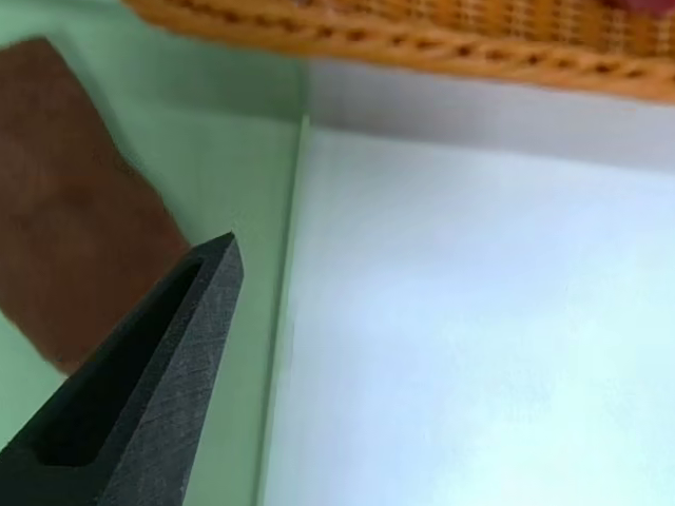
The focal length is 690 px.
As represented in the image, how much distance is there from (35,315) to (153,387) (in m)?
0.210

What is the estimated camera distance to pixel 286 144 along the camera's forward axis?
0.332 meters

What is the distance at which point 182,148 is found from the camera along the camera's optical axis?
0.335 meters

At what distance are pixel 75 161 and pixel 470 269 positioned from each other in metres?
0.174

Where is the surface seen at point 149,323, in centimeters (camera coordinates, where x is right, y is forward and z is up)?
(-2.6, 9.9, -1.0)

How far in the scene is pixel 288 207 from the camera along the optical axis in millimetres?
330

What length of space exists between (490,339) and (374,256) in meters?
0.068

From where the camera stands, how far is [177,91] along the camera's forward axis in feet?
1.106

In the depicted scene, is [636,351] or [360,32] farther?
[636,351]

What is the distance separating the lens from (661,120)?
1.060 feet

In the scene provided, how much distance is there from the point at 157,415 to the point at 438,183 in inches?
10.08

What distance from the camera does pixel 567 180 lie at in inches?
12.74

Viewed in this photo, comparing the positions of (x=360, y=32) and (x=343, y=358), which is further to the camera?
(x=343, y=358)

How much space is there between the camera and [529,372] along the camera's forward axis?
0.317m

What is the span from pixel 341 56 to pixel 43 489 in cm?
20.2

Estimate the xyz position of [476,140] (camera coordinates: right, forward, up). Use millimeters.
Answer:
(68, 328, 54)

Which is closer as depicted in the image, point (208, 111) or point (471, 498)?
point (471, 498)

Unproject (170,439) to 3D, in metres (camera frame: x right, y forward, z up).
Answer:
(-0.021, 0.092, -0.024)

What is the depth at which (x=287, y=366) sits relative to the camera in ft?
1.068

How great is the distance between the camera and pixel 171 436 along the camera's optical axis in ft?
0.304

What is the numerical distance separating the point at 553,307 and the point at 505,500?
0.312 ft
